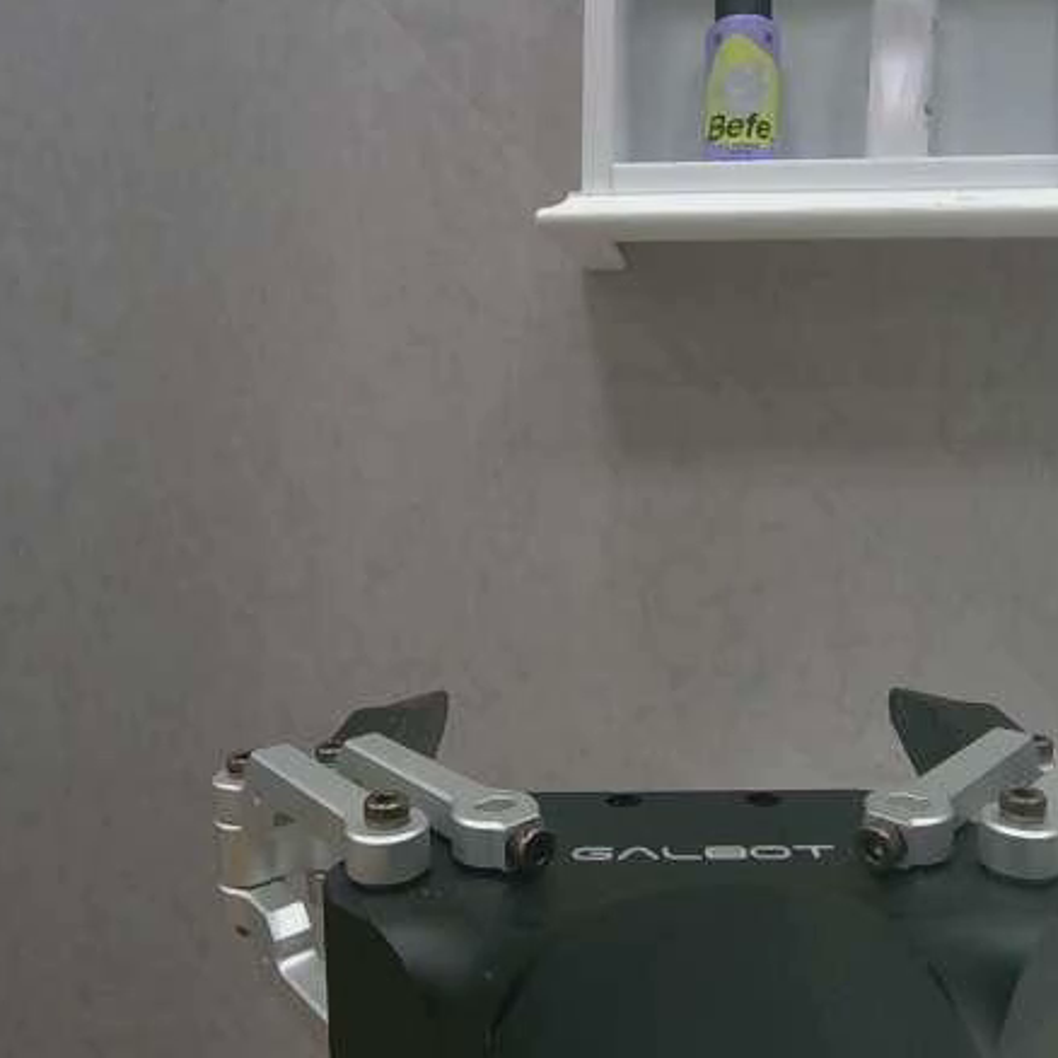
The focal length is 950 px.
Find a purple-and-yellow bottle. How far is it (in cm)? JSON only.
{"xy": [745, 37], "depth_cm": 54.6}
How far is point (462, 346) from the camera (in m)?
0.650
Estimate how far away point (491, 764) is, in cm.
66.4
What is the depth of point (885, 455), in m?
0.613
